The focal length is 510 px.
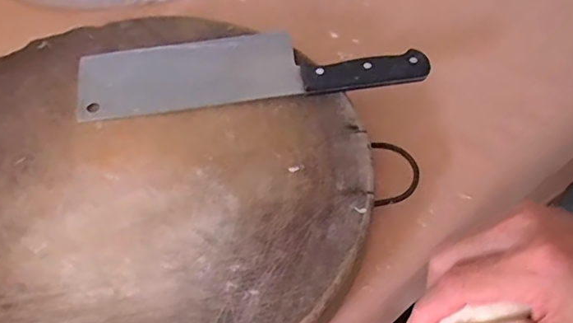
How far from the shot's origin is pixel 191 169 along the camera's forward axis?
41.0 cm

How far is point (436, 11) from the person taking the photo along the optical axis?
553 millimetres

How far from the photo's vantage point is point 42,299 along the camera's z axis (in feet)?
1.156

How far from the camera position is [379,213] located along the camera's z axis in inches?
15.96

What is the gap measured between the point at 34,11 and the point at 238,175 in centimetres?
33.8

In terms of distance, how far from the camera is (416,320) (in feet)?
0.774

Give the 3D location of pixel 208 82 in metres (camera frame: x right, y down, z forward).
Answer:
(-0.063, -0.065, 0.463)

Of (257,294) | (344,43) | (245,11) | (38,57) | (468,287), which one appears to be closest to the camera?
(468,287)

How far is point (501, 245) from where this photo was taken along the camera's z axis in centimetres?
22.3

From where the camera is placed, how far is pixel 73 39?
50.9 cm

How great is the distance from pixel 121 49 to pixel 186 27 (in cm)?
6.0

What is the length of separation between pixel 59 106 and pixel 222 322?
23.6 centimetres

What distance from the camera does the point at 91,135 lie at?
438 millimetres

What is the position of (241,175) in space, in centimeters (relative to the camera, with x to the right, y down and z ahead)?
(-3.2, 1.2, 40.5)

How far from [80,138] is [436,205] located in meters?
0.289

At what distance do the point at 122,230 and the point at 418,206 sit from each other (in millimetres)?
224

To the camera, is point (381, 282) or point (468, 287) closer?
point (468, 287)

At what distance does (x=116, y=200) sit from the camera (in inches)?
15.61

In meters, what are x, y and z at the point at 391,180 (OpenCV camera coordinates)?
(0.089, 0.017, 0.421)

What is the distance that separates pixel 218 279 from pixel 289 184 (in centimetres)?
9.1

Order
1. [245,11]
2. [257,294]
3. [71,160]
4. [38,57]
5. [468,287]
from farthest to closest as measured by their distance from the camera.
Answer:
[245,11], [38,57], [71,160], [257,294], [468,287]

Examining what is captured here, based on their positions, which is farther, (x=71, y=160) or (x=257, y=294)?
(x=71, y=160)

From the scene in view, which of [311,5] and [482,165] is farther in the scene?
[311,5]
